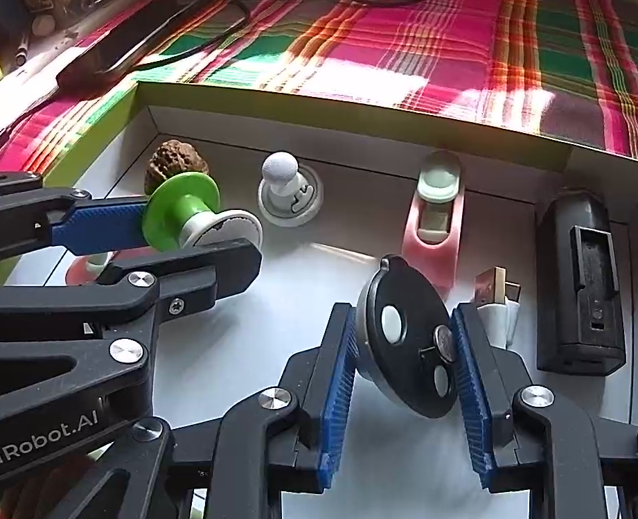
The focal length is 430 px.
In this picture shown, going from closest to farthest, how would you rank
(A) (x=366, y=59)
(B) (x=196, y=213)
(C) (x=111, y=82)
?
(B) (x=196, y=213)
(A) (x=366, y=59)
(C) (x=111, y=82)

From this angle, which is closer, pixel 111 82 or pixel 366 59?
pixel 366 59

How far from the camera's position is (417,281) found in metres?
0.116

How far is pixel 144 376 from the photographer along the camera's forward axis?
7.9 centimetres

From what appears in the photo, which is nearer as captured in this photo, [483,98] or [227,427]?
[227,427]

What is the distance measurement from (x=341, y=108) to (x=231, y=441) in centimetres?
12.7

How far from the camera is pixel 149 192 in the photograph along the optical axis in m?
0.167

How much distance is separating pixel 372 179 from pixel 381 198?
11 millimetres

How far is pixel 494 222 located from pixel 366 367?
84 mm

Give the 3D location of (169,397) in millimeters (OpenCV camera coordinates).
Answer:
(-53, 48, 137)

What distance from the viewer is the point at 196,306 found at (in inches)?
4.68

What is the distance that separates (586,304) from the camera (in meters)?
0.109

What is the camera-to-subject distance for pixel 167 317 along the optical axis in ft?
0.365

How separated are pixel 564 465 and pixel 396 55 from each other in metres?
0.243

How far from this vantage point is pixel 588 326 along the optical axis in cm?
10.6

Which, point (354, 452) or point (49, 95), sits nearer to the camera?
point (354, 452)

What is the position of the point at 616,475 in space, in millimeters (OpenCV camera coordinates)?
(53, 44, 59)

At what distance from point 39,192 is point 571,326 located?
0.177 m

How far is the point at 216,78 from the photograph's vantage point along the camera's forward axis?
0.241 meters

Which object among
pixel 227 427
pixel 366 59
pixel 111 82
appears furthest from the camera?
pixel 111 82

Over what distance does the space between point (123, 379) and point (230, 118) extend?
0.463 ft

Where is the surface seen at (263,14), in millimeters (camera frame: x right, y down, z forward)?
(-53, -195, 303)

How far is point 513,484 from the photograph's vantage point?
0.218 ft
